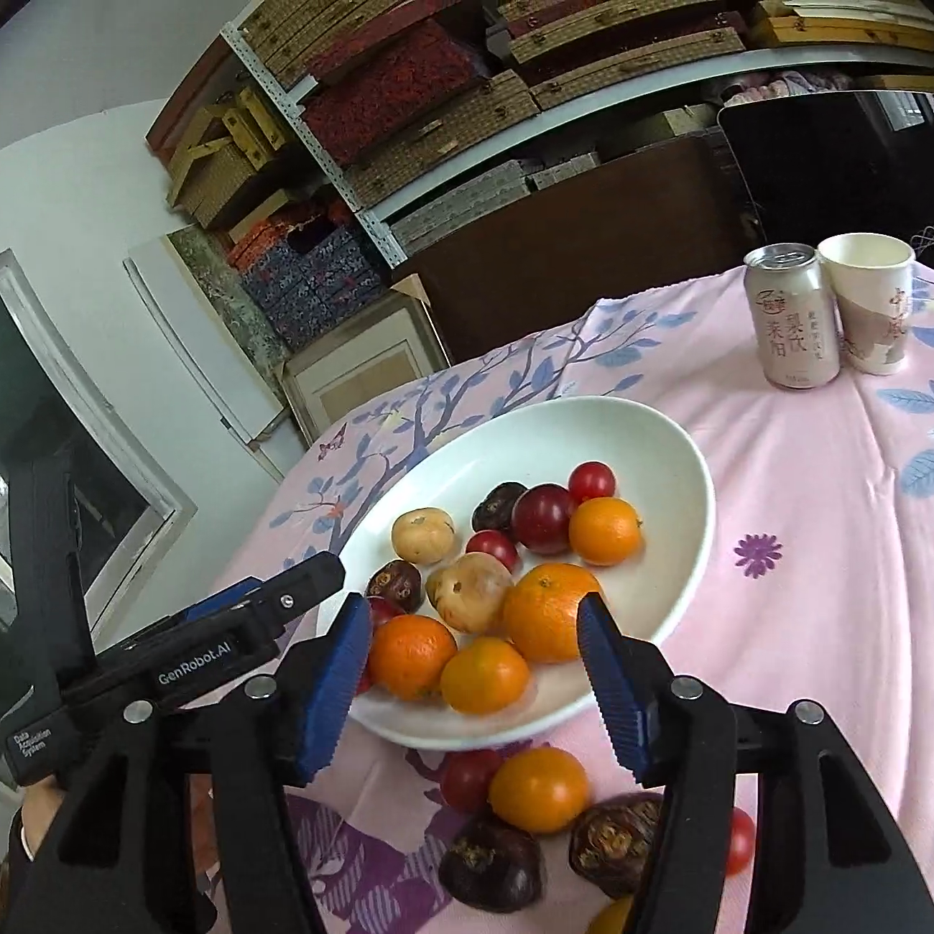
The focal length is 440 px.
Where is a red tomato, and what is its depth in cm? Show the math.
Position in the image: (594, 481)
Endpoints: (568, 486), (614, 475)
Apparent size = sqrt((614 - 568)^2 + (486 - 475)^2) = 47 px
Physical size ≈ 2.8 cm
Distance = focal length * physical size / apparent size = 440 * 2.8 / 47 = 26.2 cm
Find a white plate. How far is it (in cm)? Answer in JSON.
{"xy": [534, 445], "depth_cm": 33.0}
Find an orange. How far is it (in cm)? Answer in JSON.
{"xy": [486, 676], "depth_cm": 17.8}
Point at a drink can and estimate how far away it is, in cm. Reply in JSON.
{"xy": [789, 297], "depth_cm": 20.1}
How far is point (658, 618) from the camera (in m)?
0.166
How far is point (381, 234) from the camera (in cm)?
106.0
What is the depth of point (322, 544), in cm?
42.3
